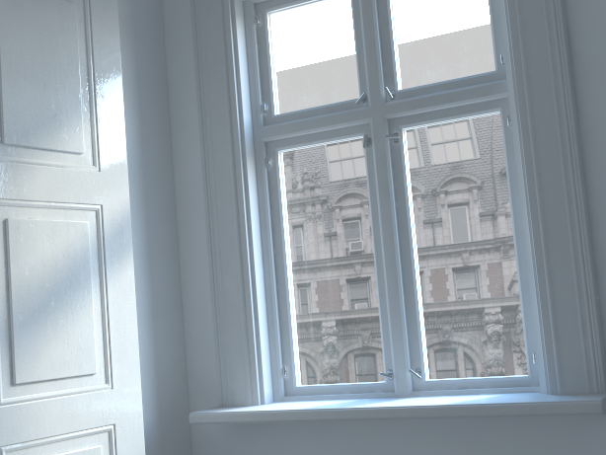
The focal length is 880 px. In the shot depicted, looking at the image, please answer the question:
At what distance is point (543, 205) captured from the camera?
9.14 ft

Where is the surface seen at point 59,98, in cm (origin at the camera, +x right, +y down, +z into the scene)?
(-78, -42, 285)

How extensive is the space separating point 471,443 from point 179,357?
3.91 feet

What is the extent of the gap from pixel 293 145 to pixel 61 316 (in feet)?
3.65

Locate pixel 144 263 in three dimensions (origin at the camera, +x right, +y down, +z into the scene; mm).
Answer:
(-598, 134, 3331)

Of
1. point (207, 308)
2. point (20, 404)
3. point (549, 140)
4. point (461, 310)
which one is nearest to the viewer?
point (20, 404)

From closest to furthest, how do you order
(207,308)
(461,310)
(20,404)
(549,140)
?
(20,404) < (549,140) < (461,310) < (207,308)

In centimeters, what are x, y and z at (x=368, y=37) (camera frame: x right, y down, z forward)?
(24, -70, 321)

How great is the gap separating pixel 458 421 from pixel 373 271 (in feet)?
2.03

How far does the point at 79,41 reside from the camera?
9.69 ft

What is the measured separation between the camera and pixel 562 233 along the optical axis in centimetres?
275

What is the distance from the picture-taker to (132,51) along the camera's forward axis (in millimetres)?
3419

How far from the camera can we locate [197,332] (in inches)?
137

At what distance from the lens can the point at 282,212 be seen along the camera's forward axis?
338 cm

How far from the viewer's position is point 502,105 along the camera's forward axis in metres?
2.99

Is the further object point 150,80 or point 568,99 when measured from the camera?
point 150,80

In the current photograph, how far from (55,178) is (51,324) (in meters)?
0.46

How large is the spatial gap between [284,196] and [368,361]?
71 centimetres

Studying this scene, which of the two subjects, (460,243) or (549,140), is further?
(460,243)

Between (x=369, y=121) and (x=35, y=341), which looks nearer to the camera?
(x=35, y=341)

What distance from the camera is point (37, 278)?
270 cm

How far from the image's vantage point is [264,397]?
10.7 ft

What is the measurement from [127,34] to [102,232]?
0.90m
